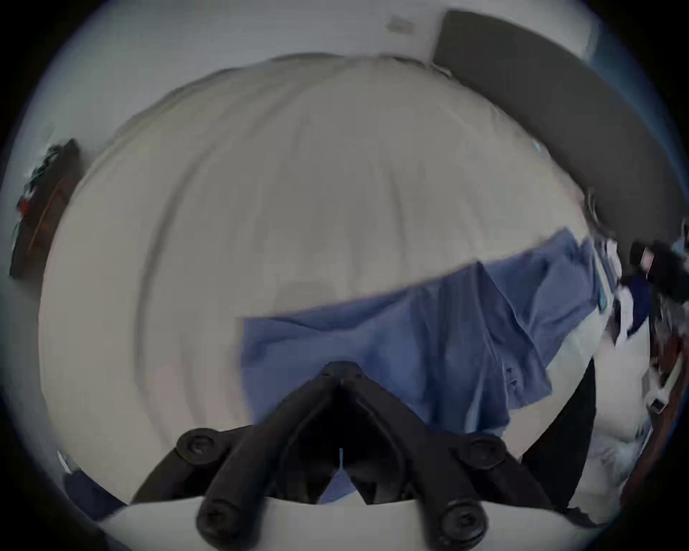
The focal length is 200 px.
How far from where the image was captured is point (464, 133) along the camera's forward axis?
296mm

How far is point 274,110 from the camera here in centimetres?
28.1

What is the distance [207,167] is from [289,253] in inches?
8.02

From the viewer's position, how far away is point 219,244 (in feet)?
0.595

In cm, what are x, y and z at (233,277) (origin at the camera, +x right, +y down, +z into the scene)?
(-10.3, 0.1, 17.0)

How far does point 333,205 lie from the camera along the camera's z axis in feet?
0.668

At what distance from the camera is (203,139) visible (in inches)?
9.82

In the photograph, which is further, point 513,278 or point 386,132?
point 386,132

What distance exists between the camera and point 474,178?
242mm

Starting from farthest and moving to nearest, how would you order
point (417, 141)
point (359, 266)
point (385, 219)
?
1. point (417, 141)
2. point (385, 219)
3. point (359, 266)

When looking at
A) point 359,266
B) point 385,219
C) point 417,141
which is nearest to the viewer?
point 359,266

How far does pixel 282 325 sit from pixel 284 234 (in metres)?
0.085

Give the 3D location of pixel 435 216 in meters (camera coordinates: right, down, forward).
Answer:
(0.102, -0.066, 0.208)

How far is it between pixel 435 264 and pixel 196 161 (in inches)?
14.14

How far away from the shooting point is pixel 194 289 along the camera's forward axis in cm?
16.3

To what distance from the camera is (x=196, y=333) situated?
0.491ft

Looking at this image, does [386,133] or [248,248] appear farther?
[386,133]

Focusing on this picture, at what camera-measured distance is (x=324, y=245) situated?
18.6cm

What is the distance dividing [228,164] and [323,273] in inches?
8.33

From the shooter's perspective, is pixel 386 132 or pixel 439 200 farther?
pixel 386 132

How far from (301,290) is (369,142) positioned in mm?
228

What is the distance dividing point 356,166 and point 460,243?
153 millimetres

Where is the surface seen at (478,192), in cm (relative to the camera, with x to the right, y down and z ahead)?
(18.7, -11.8, 23.1)
